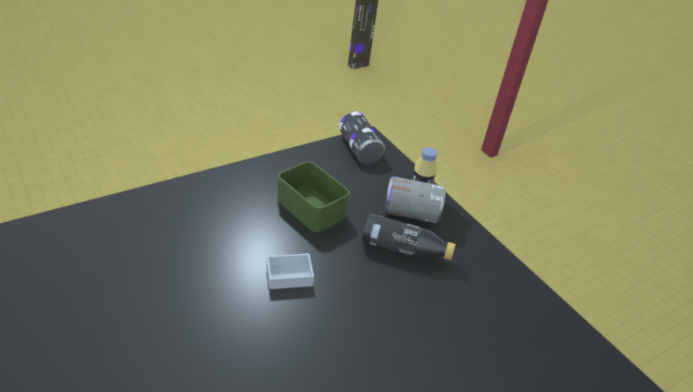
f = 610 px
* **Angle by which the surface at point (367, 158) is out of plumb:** 0 degrees
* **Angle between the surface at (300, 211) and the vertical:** 0 degrees
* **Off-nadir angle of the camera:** 51 degrees
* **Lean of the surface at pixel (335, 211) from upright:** 0 degrees
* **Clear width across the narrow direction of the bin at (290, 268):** 5.0 cm
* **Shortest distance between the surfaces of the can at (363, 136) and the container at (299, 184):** 12.4 cm
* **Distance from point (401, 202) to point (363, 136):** 21.1 cm
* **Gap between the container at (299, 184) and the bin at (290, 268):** 8.3 cm
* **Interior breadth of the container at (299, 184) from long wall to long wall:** 8.2 cm
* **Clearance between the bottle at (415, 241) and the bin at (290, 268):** 10.9 cm
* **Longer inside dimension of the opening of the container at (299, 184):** 12.4 cm
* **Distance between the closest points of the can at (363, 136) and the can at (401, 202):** 11.4 cm
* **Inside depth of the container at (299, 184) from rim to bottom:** 5.8 cm
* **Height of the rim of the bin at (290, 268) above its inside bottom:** 2.2 cm
